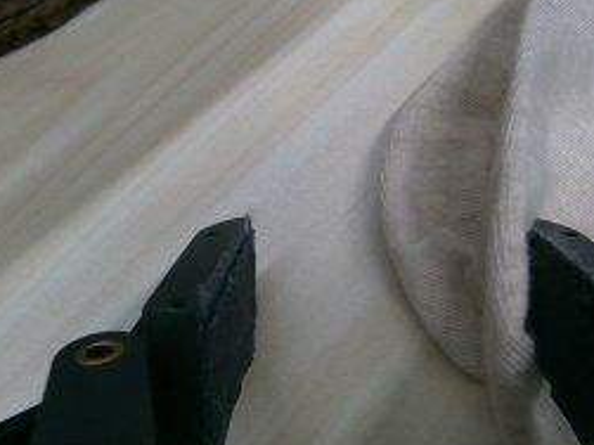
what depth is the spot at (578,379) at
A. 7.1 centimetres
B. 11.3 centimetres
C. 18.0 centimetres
A
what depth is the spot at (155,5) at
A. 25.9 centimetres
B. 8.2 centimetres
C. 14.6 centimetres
C
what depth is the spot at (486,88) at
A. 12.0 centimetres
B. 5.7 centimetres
A
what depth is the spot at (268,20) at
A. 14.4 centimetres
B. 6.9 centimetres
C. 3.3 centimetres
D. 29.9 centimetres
A
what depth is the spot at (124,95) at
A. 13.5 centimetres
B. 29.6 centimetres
A
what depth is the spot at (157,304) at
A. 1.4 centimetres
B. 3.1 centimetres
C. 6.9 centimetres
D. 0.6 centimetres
C
